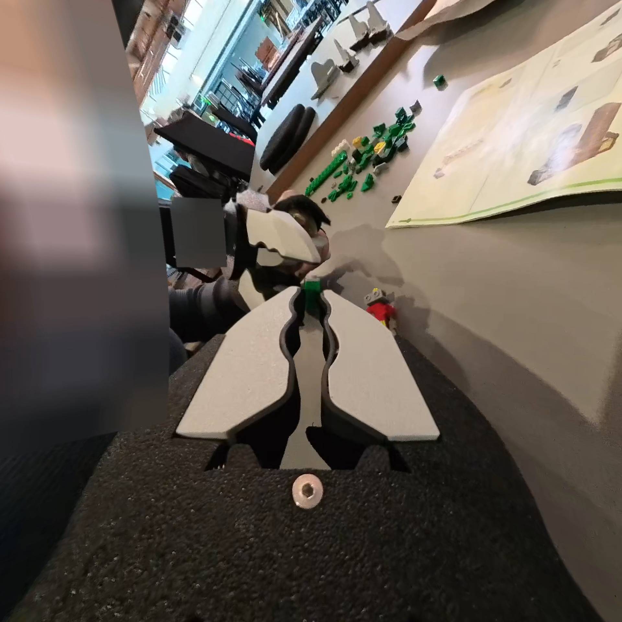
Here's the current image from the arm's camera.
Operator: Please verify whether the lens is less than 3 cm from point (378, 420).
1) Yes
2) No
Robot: 2) No
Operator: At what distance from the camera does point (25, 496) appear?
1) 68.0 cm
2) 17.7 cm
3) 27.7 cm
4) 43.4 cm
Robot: 2) 17.7 cm
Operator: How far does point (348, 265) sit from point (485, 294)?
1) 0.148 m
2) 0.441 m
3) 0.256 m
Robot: 1) 0.148 m
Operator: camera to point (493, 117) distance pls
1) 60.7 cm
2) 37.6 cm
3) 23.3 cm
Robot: 3) 23.3 cm
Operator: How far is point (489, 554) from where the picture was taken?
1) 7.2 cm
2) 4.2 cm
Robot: 2) 4.2 cm
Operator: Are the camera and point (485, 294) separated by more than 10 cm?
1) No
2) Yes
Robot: 2) Yes
